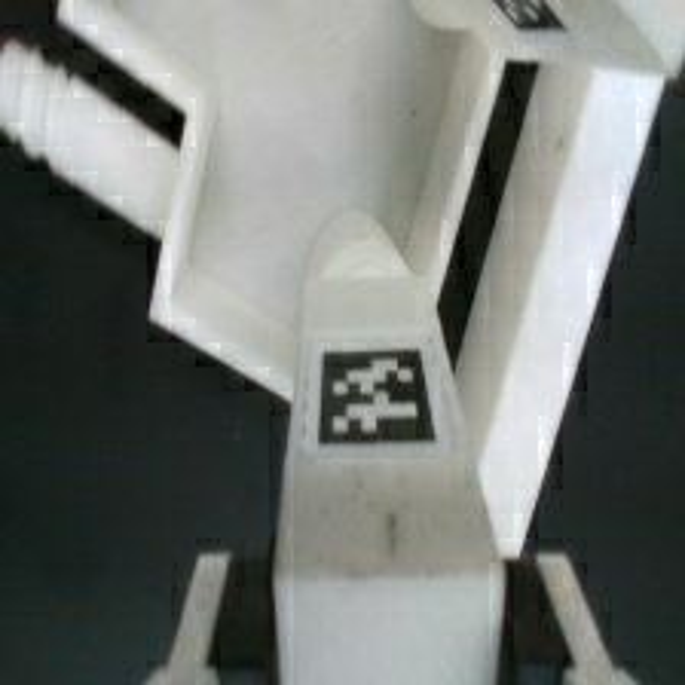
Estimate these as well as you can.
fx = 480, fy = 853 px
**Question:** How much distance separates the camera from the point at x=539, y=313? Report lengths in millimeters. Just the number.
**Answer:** 136

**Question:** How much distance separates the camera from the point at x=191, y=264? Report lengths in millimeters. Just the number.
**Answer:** 151

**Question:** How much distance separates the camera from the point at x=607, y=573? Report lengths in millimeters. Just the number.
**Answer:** 193

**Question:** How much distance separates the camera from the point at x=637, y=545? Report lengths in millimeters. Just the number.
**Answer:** 193

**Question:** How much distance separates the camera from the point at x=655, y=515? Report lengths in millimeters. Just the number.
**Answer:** 191

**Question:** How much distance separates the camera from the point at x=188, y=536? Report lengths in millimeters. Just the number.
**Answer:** 168

